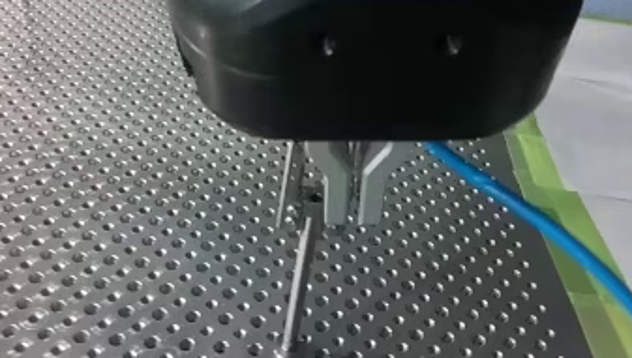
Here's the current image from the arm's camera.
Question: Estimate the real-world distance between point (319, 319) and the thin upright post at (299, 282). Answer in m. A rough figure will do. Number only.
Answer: 0.07

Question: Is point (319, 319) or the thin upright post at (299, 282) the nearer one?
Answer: thin upright post at (299, 282)

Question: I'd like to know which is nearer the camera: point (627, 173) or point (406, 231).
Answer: point (406, 231)

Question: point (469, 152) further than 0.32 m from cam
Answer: yes

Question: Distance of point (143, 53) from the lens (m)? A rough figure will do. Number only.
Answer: 0.59

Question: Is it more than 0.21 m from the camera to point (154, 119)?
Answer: yes

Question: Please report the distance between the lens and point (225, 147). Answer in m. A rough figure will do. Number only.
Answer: 0.49

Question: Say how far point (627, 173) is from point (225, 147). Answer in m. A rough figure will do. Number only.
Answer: 0.38

